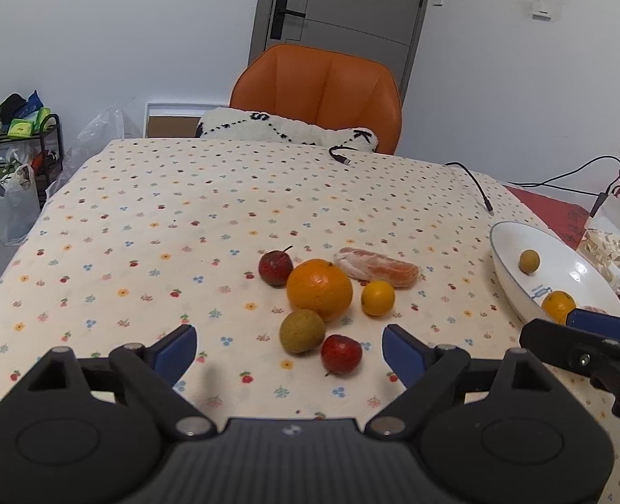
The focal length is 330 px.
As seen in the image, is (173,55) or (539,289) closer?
(539,289)

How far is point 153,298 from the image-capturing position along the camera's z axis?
0.661 feet

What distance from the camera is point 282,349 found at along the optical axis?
0.635ft

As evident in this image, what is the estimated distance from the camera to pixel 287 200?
345 millimetres

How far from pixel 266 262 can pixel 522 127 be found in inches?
46.85

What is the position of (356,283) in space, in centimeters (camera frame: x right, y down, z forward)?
(3.7, 2.5, 25.9)

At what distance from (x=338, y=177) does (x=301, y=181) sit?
58mm

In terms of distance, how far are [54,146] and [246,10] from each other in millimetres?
1206

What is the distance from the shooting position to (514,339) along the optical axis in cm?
23.6

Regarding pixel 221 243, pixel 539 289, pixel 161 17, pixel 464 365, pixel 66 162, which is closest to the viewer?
pixel 464 365

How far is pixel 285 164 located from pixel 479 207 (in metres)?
0.297

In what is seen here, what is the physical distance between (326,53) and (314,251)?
834 mm

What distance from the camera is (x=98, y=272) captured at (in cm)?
20.6

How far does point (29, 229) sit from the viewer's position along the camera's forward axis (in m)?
1.138

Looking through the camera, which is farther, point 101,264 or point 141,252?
point 141,252

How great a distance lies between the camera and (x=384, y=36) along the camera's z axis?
1.457 metres

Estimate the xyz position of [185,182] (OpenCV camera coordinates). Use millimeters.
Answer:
(-135, -76, 338)

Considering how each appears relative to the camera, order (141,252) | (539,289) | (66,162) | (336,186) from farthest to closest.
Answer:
1. (66,162)
2. (336,186)
3. (539,289)
4. (141,252)

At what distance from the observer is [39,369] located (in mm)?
66

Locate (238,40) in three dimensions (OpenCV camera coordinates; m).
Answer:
(-0.330, -1.018, 1.330)

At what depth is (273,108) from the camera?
87.7 centimetres

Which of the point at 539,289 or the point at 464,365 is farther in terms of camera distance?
the point at 539,289

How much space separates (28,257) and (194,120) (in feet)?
4.651
